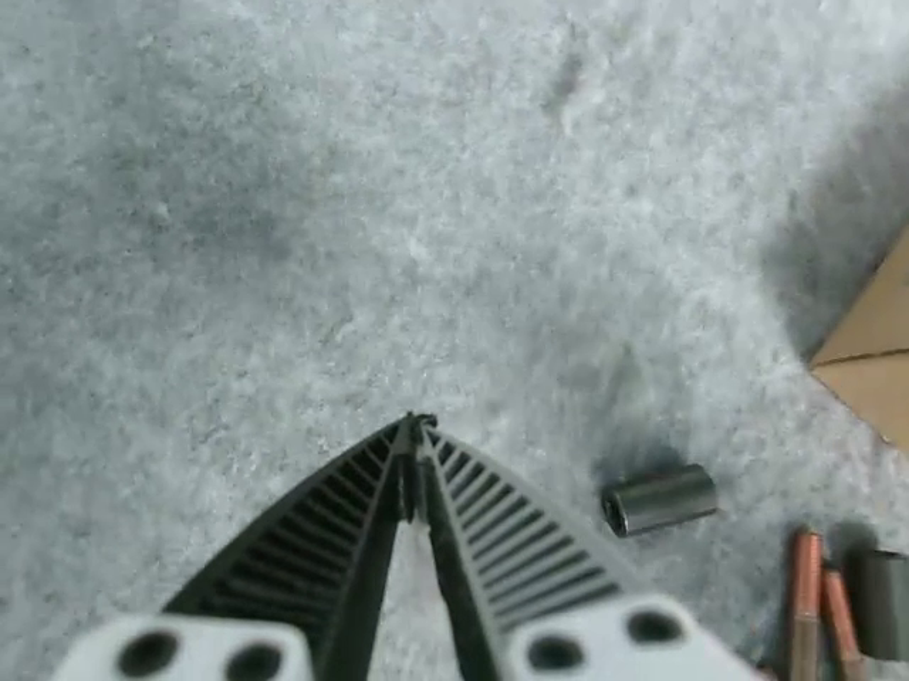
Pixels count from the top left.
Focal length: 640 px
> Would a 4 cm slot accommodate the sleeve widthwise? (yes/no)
Yes
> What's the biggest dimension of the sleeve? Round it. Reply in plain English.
4 cm end to end.
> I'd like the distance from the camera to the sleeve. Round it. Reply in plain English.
20 cm, roughly.
